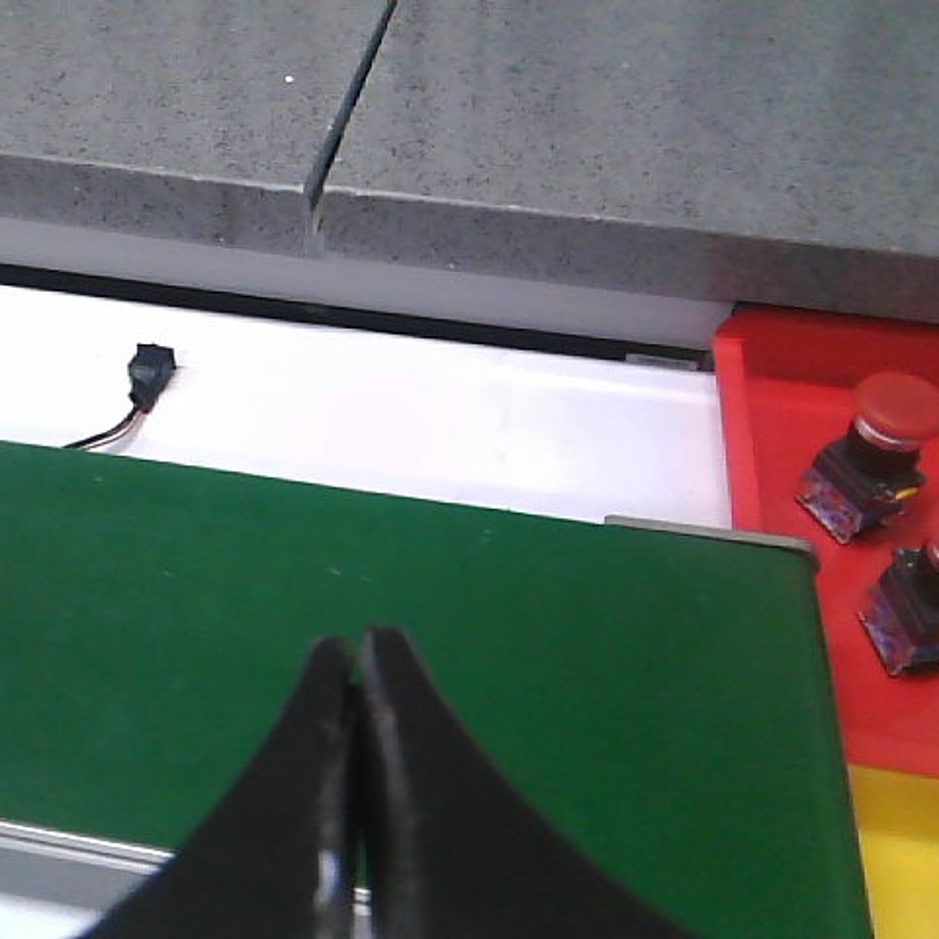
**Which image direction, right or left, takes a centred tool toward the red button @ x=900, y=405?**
Right.

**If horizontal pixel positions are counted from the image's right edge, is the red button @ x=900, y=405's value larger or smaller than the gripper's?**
Smaller.

